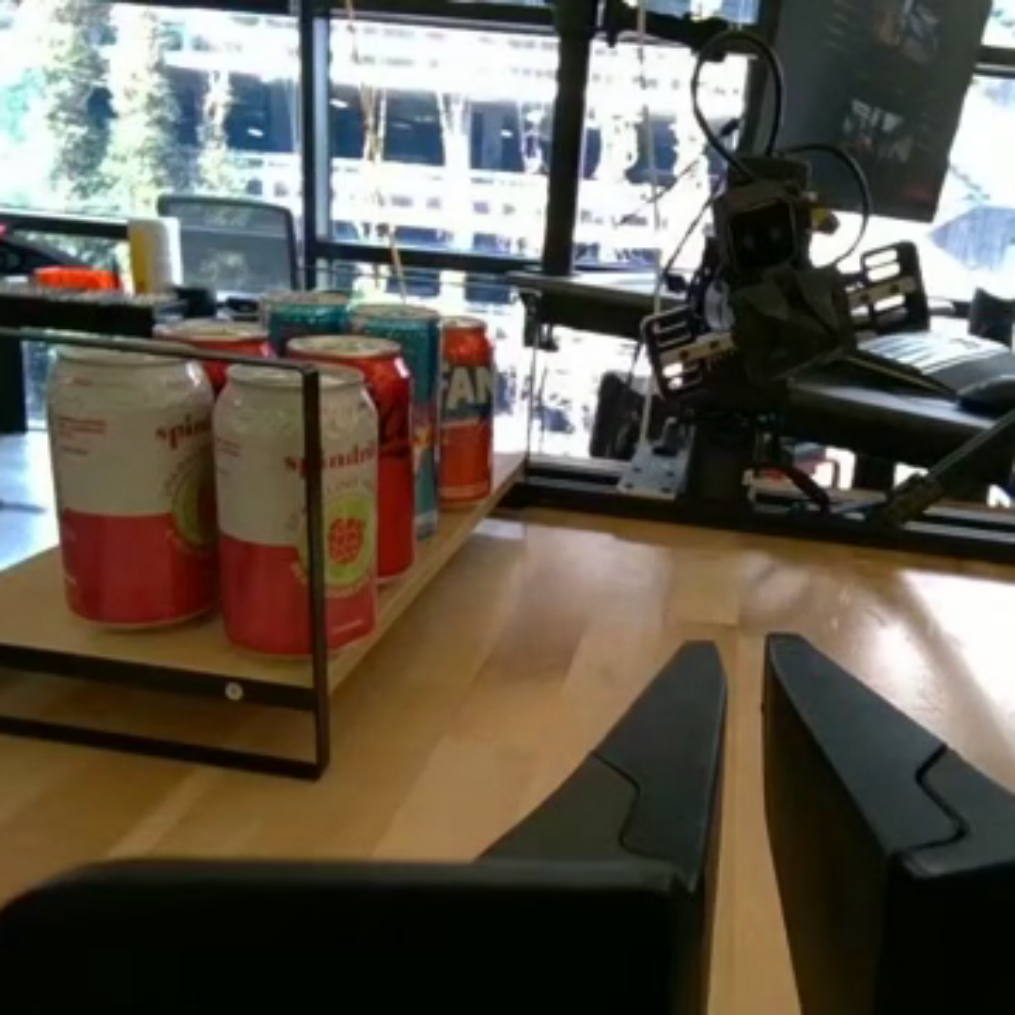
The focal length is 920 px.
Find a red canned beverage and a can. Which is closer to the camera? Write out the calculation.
Red canned beverage: pixel (469, 370), depth ≈ 57.8 cm
Can: pixel (131, 398), depth ≈ 36.8 cm
Depths: 36.8 < 57.8
Answer: can
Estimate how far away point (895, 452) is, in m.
0.965
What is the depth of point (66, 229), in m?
2.901
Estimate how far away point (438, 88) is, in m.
3.175
